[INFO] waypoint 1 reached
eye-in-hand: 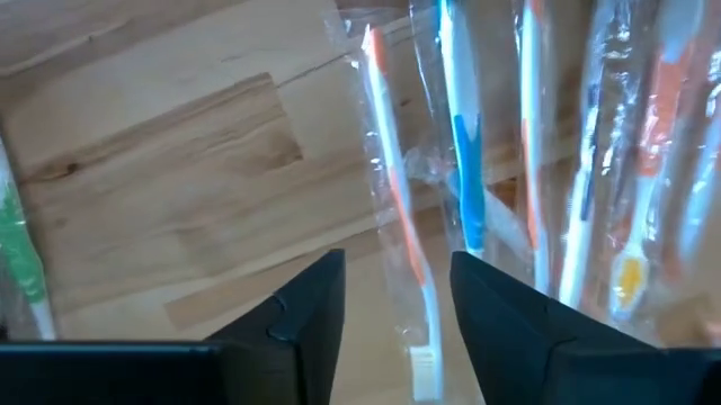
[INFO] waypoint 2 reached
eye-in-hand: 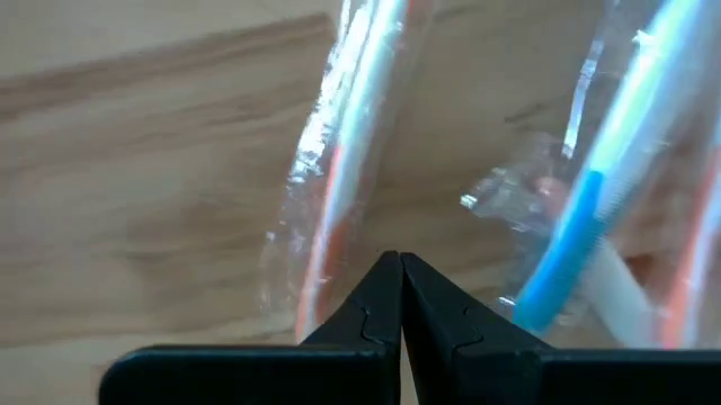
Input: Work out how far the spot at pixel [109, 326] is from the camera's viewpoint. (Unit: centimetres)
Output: 11.2 cm
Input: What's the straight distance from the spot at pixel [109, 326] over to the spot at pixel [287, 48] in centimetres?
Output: 10.0 cm
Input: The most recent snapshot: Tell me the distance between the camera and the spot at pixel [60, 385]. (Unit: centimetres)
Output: 11.6 cm
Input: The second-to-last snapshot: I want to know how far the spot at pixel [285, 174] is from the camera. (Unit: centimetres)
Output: 17.6 cm
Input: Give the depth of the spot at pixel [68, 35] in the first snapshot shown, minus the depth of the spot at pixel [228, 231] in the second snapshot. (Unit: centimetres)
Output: 5.6 cm
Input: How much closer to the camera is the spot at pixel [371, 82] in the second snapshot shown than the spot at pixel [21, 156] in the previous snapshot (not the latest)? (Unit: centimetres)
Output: 7.3 cm
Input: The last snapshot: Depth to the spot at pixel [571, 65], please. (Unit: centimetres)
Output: 10.0 cm
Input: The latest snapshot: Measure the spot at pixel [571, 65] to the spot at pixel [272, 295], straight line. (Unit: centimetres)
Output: 10.9 cm
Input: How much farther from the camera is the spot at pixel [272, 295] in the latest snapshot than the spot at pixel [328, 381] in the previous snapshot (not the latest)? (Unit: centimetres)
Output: 3.2 cm
